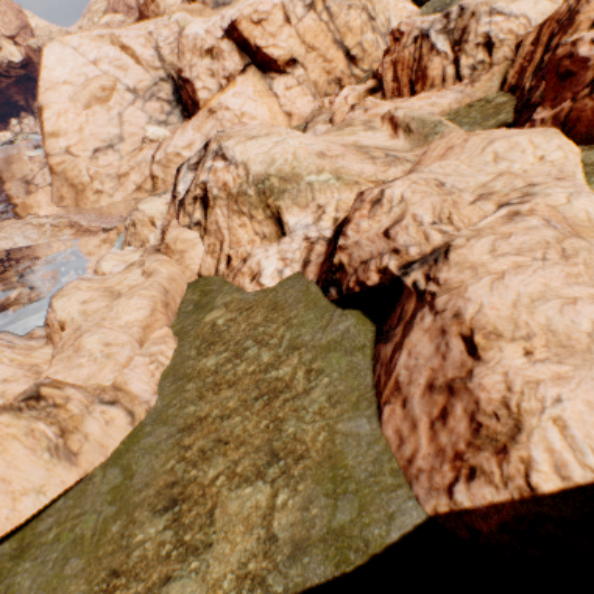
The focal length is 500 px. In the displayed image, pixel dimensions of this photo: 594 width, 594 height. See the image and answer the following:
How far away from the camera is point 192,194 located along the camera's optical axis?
28.2m

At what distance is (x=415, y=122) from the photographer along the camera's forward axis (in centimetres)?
3205

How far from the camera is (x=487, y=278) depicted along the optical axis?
13.5m

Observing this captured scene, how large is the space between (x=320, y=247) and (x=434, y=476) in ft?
41.9

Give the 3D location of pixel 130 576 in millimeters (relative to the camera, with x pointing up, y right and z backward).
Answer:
(-6653, -4067, -12739)

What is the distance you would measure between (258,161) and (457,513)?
19.7 meters

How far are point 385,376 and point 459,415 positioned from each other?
355cm

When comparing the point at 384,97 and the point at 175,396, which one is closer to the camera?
the point at 175,396

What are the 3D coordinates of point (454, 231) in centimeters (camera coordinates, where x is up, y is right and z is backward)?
(211, 488, -1565)

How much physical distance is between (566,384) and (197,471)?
32.9 feet

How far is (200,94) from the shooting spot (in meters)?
58.7

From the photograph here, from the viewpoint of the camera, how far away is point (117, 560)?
1328 cm

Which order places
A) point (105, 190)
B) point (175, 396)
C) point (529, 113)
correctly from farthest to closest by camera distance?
point (105, 190) > point (529, 113) > point (175, 396)

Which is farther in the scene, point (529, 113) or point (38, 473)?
point (529, 113)

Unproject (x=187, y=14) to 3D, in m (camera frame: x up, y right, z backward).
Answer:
(38.79, -15.03, -63.88)

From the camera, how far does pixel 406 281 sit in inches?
619

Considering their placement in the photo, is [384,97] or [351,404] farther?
[384,97]

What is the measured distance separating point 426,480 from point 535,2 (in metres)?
43.6

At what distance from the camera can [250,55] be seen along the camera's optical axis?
58933 mm

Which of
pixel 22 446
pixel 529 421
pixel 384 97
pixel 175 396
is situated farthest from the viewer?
pixel 384 97

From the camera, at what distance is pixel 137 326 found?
2166 cm

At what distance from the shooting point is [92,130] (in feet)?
200

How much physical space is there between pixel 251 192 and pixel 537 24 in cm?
3030
